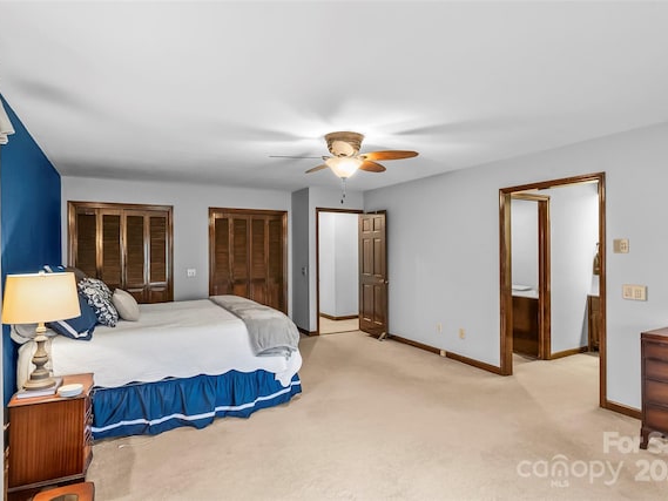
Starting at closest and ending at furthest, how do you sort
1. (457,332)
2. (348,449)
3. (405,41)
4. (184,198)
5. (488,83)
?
(405,41) < (488,83) < (348,449) < (457,332) < (184,198)

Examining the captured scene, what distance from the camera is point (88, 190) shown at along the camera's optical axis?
5577 millimetres

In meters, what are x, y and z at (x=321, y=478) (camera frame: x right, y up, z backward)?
(-0.08, -1.38, -2.53)

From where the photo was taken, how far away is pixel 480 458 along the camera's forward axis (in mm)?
2703

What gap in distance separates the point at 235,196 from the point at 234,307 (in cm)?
258

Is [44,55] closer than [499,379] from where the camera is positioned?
Yes

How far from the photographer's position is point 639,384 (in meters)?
3.25

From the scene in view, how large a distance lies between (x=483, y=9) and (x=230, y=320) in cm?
302

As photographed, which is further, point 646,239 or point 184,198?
point 184,198

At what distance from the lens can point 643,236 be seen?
10.5 feet

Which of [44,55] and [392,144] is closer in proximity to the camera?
[44,55]

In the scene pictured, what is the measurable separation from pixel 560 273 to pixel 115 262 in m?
5.82

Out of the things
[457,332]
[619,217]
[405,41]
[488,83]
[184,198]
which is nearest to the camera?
[405,41]

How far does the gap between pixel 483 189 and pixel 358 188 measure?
2.31 meters

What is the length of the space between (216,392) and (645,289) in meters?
3.53

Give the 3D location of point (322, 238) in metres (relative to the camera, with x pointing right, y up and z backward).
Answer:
(-0.22, 0.23, -8.02)

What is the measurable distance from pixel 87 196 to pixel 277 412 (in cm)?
400

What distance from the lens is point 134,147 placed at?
391cm

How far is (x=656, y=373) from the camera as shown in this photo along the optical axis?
9.13 feet

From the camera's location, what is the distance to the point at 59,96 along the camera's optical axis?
2629 millimetres

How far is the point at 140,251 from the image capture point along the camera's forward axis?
19.3 feet

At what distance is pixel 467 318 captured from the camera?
4902 mm

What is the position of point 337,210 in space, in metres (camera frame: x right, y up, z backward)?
(0.06, 0.64, -6.63)
